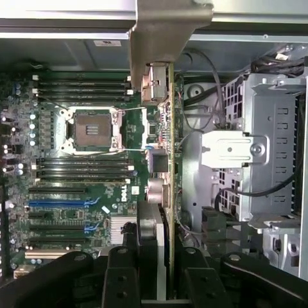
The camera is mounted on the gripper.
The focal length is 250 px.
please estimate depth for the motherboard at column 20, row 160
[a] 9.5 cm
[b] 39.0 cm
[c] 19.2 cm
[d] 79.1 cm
b
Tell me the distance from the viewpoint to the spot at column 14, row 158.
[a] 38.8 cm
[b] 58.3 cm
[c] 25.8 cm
a
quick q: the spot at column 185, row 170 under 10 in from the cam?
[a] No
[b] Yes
a
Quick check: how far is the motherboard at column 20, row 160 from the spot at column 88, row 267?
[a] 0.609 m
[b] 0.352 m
b
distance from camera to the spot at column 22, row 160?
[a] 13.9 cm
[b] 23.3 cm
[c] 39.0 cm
c
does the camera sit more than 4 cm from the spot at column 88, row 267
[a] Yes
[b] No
a
